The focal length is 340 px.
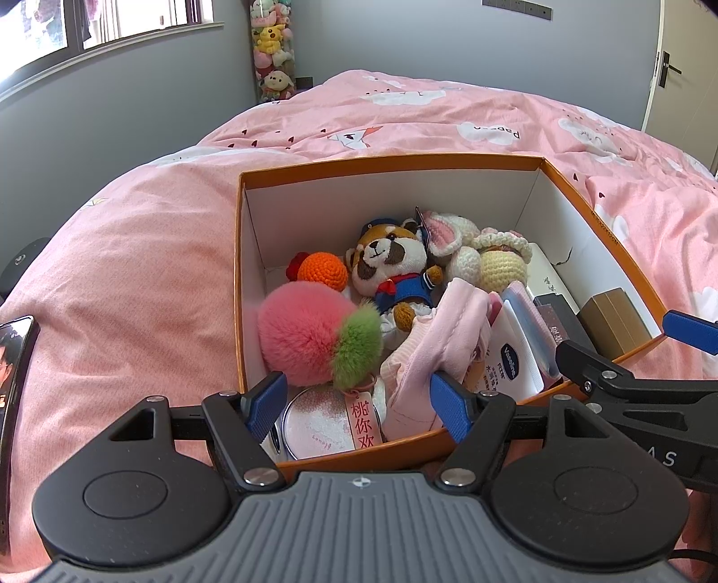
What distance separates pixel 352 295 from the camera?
30.3cm

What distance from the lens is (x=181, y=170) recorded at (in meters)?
0.323

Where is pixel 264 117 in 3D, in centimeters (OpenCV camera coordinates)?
(-22.0, -41.7, 66.1)

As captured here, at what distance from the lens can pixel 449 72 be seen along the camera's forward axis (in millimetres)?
1660

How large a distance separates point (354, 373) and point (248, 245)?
123 mm

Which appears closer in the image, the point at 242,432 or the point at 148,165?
the point at 242,432

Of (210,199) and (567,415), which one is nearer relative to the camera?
(567,415)

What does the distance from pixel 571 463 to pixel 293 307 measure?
19.5 cm

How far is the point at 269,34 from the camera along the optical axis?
1.524m

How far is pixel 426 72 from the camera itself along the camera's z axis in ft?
5.575

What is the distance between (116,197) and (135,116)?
4.333ft

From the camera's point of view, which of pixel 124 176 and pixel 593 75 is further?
pixel 593 75

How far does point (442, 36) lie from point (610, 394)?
85.68 inches

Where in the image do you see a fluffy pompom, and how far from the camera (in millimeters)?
(305, 337), 215 millimeters

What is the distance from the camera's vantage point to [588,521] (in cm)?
3.9

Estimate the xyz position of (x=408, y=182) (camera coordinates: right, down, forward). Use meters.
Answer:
(0.044, -0.108, 0.293)

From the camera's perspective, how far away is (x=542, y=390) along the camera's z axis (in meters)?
0.158

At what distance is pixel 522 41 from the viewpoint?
1.376 m
